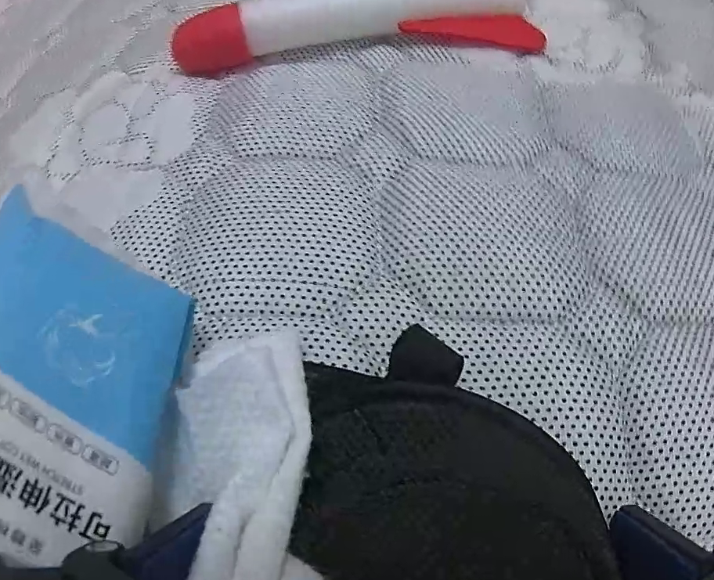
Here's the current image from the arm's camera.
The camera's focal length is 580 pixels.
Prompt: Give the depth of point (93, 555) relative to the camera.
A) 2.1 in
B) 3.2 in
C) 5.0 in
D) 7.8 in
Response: B) 3.2 in

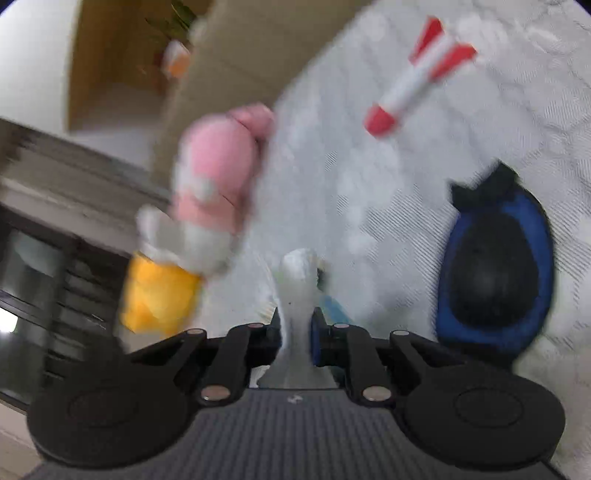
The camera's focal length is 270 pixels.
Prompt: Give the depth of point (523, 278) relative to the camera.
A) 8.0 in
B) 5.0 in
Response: B) 5.0 in

